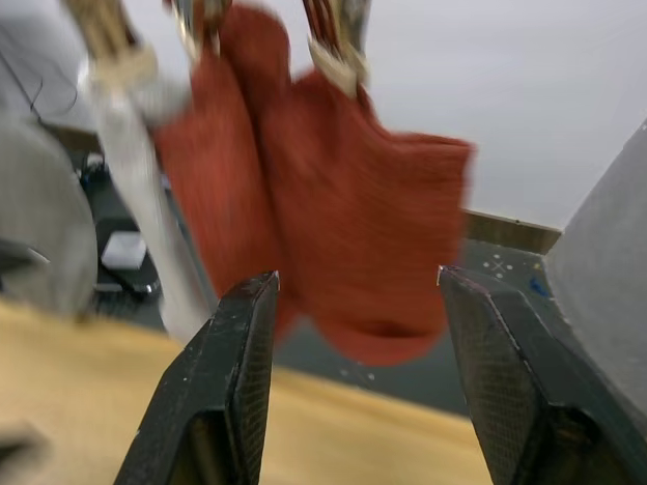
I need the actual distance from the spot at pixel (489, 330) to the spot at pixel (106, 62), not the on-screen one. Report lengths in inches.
approx. 5.8 inches
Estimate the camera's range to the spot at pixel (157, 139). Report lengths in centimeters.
approx. 15.9 centimeters
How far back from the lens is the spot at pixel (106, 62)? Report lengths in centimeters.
approx. 14.0 centimeters
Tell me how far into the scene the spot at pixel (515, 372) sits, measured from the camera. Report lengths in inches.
approx. 2.5 inches
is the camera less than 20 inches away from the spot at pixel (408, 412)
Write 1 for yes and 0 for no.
1
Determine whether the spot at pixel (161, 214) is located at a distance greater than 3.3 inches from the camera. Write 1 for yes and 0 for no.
1
